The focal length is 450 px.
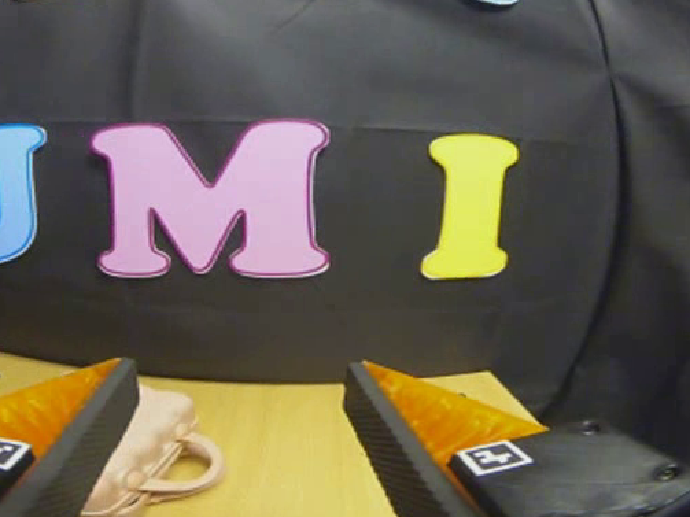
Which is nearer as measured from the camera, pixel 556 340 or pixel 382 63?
pixel 382 63

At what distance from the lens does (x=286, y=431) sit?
0.680 meters

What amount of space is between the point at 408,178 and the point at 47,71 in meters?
0.650

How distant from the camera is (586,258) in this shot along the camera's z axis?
83.9 centimetres

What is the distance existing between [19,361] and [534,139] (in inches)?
43.96

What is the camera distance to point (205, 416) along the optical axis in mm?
692

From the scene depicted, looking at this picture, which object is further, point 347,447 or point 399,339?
point 399,339

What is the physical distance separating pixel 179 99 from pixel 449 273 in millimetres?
561

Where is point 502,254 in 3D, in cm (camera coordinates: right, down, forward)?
(29.7, -0.1, 78.2)

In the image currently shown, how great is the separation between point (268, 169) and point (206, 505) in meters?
0.562

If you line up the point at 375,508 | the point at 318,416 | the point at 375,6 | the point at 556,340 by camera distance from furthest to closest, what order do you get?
1. the point at 556,340
2. the point at 318,416
3. the point at 375,6
4. the point at 375,508

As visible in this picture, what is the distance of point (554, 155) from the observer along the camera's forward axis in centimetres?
76.2

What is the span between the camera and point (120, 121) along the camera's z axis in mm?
584

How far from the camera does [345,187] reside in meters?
0.681

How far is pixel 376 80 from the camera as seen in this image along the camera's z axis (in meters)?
0.651

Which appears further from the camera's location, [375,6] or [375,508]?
[375,6]

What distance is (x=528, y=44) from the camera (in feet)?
2.299

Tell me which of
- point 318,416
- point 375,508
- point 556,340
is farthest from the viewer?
point 556,340

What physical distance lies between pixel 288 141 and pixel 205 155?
0.131m

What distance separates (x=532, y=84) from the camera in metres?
0.719

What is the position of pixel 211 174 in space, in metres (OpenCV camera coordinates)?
(-0.201, -0.144, 0.631)

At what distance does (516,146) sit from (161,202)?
0.626 metres

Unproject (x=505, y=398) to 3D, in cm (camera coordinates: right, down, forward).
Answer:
(32.8, 31.4, 78.7)
